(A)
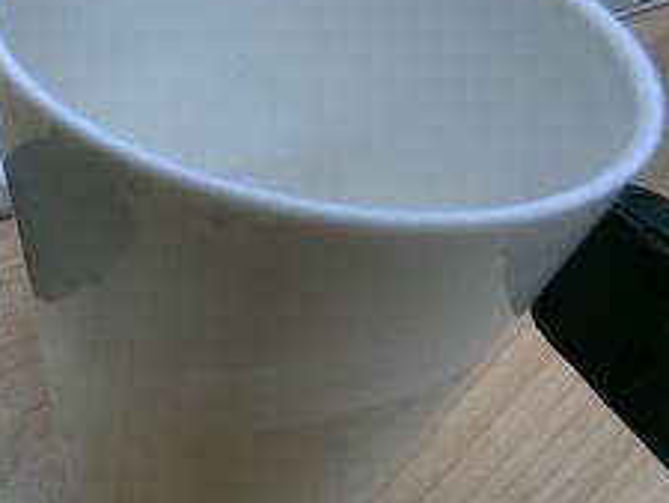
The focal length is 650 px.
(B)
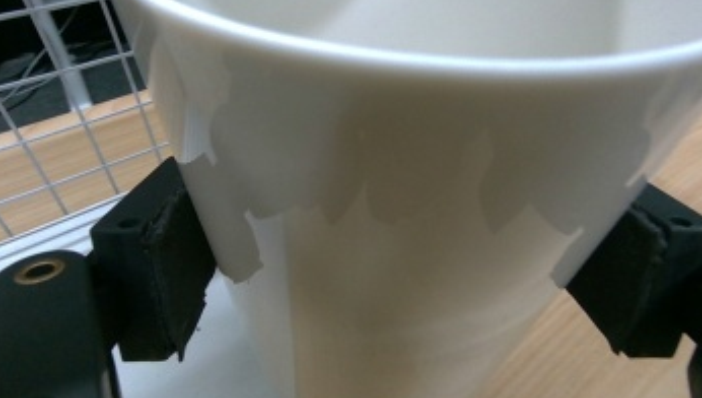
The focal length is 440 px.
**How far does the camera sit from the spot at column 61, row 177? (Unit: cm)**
Roughly 26.2 centimeters.

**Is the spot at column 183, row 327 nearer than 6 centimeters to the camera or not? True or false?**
False.

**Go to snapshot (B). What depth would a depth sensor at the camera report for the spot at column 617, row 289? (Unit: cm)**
Roughly 8.1 centimeters.

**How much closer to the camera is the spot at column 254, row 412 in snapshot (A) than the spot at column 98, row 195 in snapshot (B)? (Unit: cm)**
17.9 centimeters.

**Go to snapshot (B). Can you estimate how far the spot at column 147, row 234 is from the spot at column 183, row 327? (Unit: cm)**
Roughly 2.0 centimeters.

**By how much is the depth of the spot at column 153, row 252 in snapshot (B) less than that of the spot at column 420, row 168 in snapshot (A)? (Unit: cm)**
3.8 centimeters.

